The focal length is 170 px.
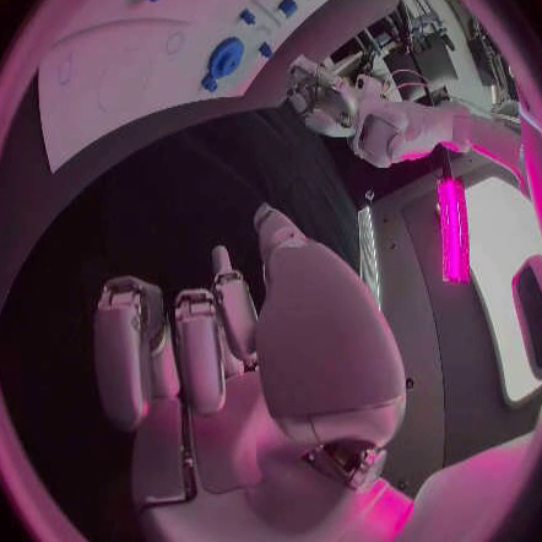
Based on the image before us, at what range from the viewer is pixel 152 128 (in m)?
0.181

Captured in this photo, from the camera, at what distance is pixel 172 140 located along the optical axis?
0.237 m

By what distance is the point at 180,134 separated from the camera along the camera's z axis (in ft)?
0.825

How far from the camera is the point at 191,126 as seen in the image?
27.1 cm

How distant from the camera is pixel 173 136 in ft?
0.786
